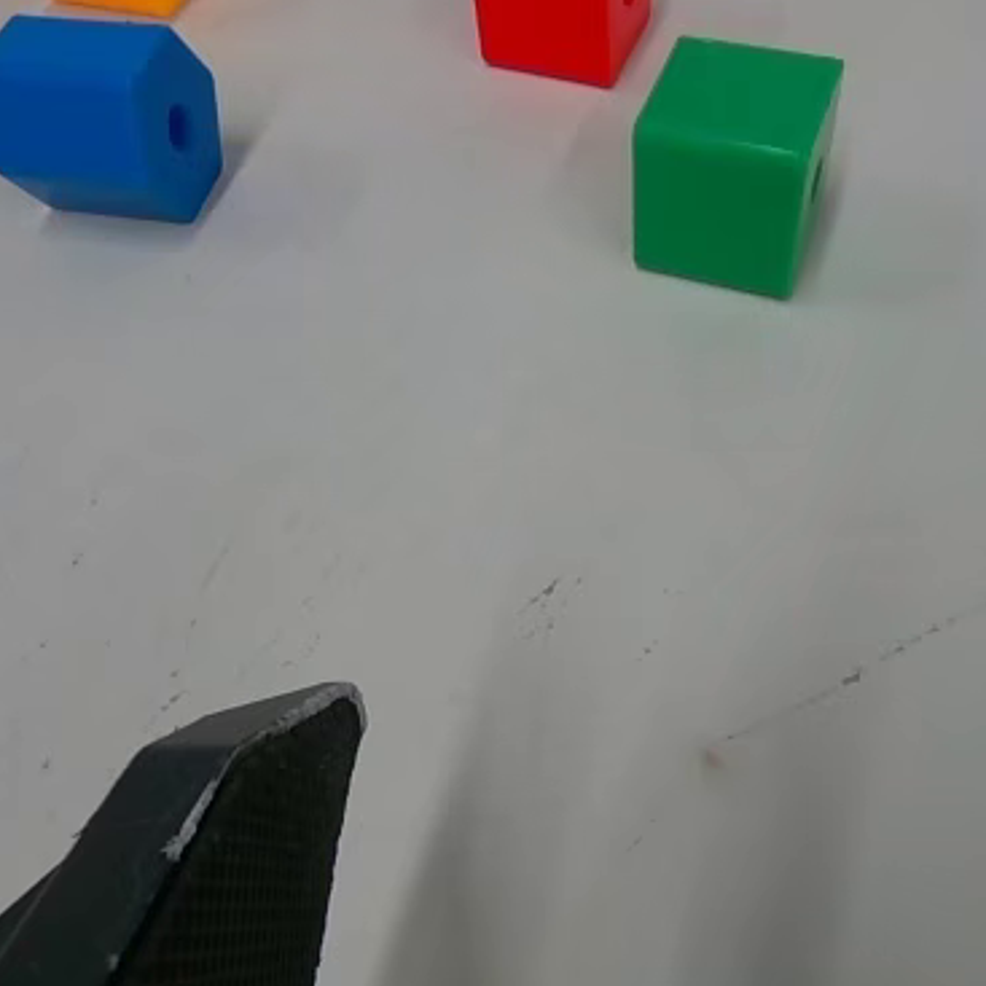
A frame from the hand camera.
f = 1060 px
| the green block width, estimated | 0.030 m |
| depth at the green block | 0.165 m |
